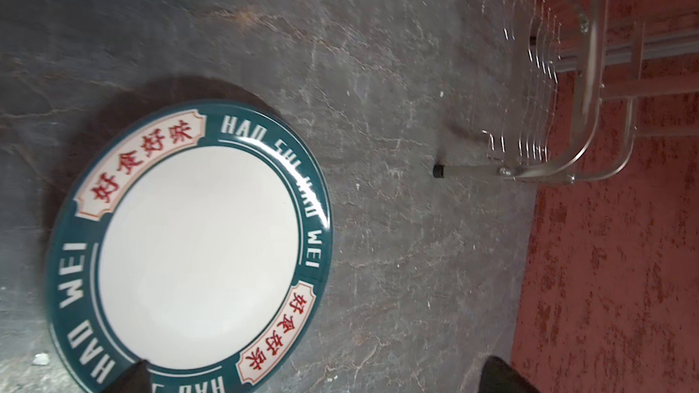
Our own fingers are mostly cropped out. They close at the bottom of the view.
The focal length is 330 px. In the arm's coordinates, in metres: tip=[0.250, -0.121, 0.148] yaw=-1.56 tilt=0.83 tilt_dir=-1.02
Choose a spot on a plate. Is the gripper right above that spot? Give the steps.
Plate: at (189, 256)
Spot straight below the gripper: (160, 269)
Gap right in the picture ≈ 0.016 m
Gap up in the picture ≈ 0.004 m
Picture right, in the arm's axes = (cos(yaw), sin(yaw)) = (cos(-1.56), sin(-1.56)) = (0.011, -1.000)
Picture up, in the arm's axes = (-sin(yaw), cos(yaw)) = (1.000, 0.011)
Move = gap right × picture right + gap up × picture up = 0.016 × (0.011, -1.000) + 0.004 × (1.000, 0.011) = (0.004, -0.016) m
Goal = tip + move = (0.250, -0.121) + (0.004, -0.016) = (0.254, -0.137) m
Length of the move = √(0.004² + (-0.016)²) = 0.016 m
Lined up (within 0.02 m)? 0.016 < 0.02, so yes
